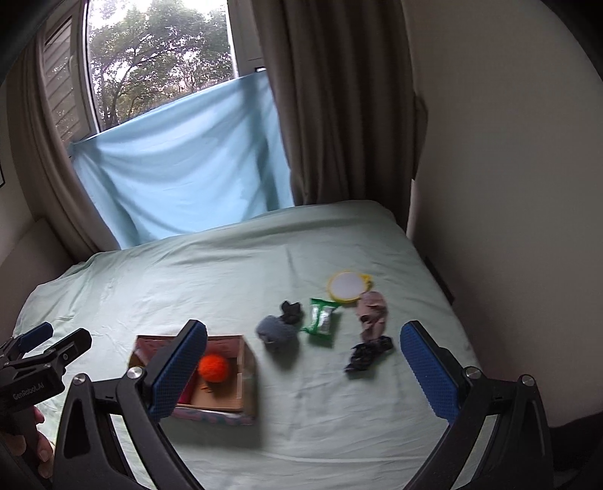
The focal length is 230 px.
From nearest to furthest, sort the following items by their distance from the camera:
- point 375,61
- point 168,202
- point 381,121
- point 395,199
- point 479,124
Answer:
point 479,124 < point 375,61 < point 381,121 < point 395,199 < point 168,202

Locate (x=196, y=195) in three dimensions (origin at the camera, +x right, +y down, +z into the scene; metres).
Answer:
(-0.546, -0.303, 1.069)

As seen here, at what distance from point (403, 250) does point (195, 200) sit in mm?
989

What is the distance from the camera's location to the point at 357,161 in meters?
0.878

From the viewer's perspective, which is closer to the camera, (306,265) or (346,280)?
(346,280)

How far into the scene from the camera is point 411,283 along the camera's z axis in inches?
23.96

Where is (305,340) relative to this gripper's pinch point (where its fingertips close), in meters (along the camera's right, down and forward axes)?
(0.003, 0.165, 0.405)

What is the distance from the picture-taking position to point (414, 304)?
0.554m

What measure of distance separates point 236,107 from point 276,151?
0.280 meters

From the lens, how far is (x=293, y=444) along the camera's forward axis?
350 mm

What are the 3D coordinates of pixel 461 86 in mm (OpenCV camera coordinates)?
(453, -486, 420)

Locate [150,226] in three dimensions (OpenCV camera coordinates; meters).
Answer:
(-0.893, -0.169, 1.140)

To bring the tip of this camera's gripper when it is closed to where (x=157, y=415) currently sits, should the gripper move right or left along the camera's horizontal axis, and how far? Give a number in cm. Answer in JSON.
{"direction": "left", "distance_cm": 5.4}

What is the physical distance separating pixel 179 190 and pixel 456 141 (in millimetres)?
1207

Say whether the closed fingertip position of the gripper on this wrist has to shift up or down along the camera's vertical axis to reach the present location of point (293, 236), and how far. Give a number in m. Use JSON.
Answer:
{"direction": "up", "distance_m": 0.106}

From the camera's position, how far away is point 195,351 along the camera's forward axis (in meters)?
0.097

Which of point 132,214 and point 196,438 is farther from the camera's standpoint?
point 132,214

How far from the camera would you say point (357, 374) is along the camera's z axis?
0.449 meters

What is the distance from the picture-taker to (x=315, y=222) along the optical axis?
33.27 inches

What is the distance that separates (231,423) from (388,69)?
1.144 m

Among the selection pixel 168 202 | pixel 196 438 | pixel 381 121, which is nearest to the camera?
pixel 196 438

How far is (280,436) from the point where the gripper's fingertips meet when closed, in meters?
0.405

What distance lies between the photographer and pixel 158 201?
3.443ft

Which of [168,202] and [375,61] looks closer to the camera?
[375,61]

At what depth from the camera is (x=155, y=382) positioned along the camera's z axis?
0.064 meters

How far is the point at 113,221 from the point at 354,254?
4.510 ft

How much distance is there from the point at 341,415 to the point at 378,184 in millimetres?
880
